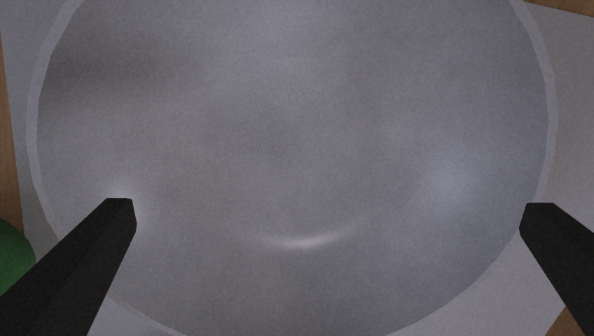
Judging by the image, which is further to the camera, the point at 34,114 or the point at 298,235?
the point at 298,235

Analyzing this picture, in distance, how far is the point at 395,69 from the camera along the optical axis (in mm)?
158

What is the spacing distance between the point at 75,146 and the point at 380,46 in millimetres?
109

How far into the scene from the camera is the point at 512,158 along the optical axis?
0.15m

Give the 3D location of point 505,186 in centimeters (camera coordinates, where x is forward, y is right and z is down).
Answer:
(15.6, 7.6, 0.7)

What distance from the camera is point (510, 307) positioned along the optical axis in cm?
23.0

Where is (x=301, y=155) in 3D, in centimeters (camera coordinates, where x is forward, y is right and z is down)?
(17.4, 0.2, -0.5)

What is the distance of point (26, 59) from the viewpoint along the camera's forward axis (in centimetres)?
15.5

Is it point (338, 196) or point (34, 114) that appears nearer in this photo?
point (34, 114)

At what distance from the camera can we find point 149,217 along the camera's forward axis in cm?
17.2

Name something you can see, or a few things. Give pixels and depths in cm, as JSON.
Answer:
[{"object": "bowl", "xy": [295, 154], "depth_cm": 17.4}]

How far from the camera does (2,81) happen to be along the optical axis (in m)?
0.16

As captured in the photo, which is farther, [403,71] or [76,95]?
[403,71]

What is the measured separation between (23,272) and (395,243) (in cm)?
16.2

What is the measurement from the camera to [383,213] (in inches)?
7.35

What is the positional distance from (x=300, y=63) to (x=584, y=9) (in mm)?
107

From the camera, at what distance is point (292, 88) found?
0.16m
